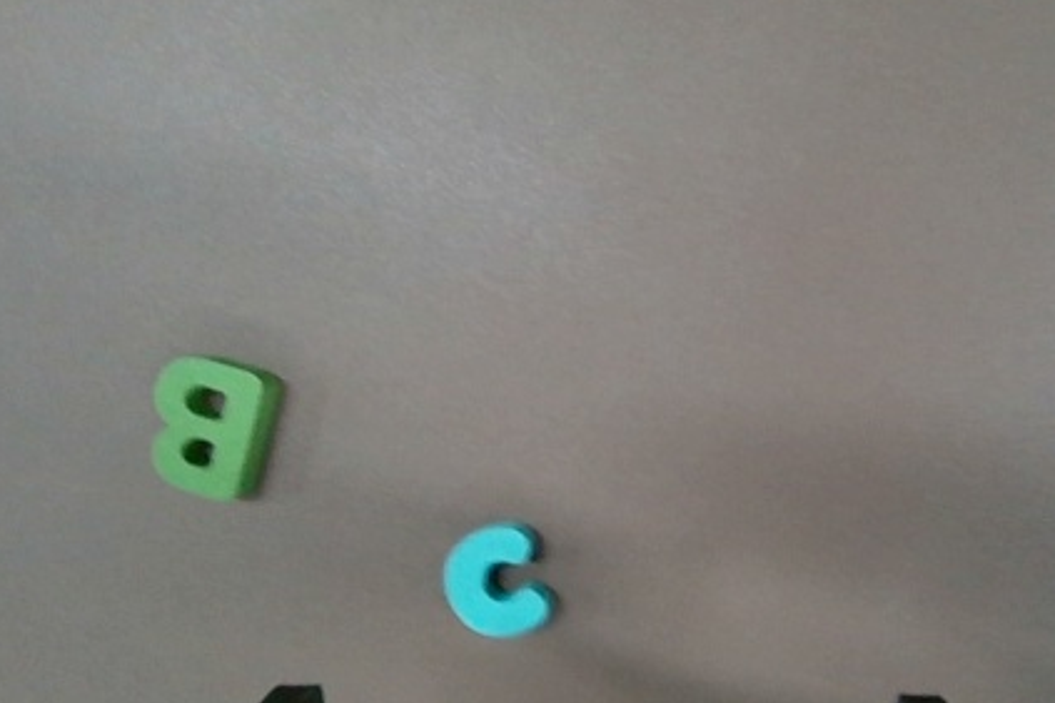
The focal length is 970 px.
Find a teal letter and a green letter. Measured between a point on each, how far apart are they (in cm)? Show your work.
Teal letter: at (500, 614), depth ≈ 21.9 cm
Green letter: at (218, 407), depth ≈ 22.7 cm
Difference in the image plane ≈ 8.2 cm
Depth difference = 22.7 − 21.9 = 0.8 cm
Straight-line distance = √(difference in the image plane² + depth difference²) = √(8.2² + 0.8²) = 8.2 cm
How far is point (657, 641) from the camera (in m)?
0.23
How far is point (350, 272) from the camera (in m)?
0.22
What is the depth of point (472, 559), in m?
0.22
